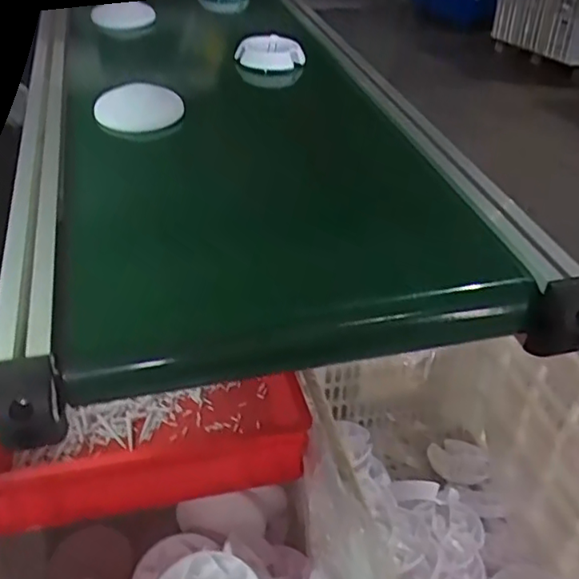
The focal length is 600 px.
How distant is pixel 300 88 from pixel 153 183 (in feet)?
1.44

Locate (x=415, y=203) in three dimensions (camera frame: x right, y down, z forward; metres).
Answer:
(0.163, -0.111, 0.776)

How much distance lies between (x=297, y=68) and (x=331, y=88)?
0.09 m

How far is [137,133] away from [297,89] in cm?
45.1

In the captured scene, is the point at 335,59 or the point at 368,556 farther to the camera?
the point at 335,59

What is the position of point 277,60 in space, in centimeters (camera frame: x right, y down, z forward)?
(-1.7, -33.8, 88.6)

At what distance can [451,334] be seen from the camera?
1.742ft

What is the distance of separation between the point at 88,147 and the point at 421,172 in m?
0.42

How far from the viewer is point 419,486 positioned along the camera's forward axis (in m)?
0.84

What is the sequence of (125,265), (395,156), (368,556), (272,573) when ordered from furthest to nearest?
(125,265)
(395,156)
(272,573)
(368,556)

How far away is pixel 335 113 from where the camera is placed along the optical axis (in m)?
0.96

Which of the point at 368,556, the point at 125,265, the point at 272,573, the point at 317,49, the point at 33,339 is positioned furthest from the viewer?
the point at 317,49

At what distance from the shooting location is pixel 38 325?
17.33 inches

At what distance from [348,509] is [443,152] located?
398 mm

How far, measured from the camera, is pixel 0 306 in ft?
1.48

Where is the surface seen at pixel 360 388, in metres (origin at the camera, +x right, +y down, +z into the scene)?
(0.111, 0.156, 0.947)

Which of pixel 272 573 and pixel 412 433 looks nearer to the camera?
pixel 272 573

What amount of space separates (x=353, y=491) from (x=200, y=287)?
38.3cm

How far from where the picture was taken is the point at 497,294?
0.54 meters

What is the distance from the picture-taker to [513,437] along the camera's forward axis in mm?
947

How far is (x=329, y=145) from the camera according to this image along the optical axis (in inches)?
40.10

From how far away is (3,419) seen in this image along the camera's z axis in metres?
0.40

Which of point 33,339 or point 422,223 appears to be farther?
point 422,223
